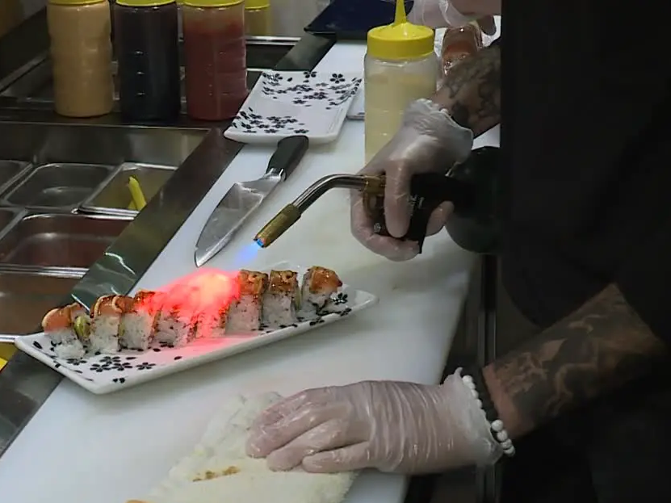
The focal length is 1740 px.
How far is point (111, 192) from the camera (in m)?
1.982
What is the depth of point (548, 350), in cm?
135.8
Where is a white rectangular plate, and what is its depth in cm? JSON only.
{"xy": [186, 356], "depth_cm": 145.9}
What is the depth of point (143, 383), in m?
1.447
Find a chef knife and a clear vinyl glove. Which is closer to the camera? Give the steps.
Chef knife: pixel (248, 199), depth ≈ 175.4 cm
Clear vinyl glove: pixel (376, 429), depth ≈ 133.7 cm
Depths: 133.7 < 175.4
Closer: clear vinyl glove
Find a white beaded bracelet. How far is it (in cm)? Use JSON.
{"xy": [488, 411], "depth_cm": 136.7}
